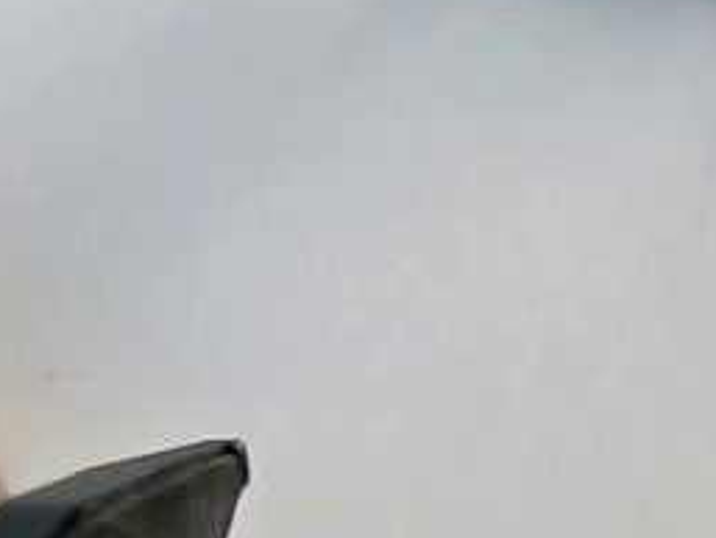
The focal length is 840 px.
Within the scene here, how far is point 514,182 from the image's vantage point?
143 mm

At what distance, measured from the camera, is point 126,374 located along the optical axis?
0.478 ft

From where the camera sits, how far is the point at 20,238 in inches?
6.75

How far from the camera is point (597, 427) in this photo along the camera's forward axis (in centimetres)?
11.5

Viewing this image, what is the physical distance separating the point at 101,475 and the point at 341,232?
0.074m

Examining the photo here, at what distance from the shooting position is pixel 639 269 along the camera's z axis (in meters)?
0.127

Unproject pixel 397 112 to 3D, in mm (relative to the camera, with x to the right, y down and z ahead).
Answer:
(8, -28, 160)

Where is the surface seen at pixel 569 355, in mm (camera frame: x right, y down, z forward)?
(32, 13, 123)

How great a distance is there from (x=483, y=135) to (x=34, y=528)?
4.12 inches

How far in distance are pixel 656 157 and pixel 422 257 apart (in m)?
0.042

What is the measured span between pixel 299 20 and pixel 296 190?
43mm

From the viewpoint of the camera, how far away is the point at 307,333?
0.139 meters

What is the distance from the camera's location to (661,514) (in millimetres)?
105

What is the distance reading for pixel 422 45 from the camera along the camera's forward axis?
6.61 inches

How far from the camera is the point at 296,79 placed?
0.173 meters

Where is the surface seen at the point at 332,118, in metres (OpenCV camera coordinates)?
(-0.004, -0.027, 0.164)

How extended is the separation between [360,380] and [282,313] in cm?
2.0
